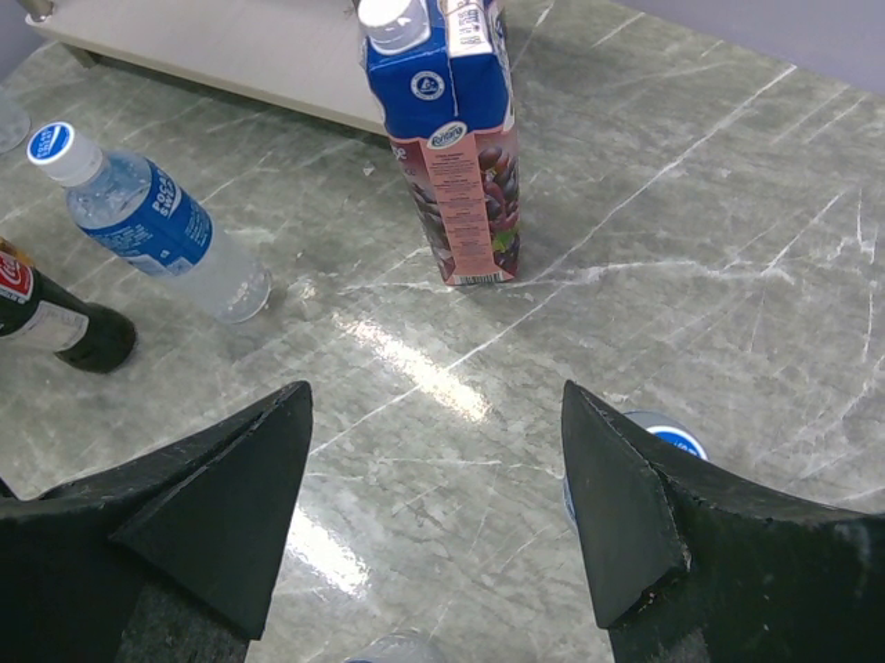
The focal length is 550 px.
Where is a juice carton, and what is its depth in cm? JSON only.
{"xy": [437, 68], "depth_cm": 25.4}
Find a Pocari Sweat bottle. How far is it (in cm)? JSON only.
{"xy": [125, 200], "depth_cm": 33.4}
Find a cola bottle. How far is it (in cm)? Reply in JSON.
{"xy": [90, 337], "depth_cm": 45.1}
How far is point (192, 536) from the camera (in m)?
0.084
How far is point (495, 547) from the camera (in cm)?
38.3
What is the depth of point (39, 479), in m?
0.463
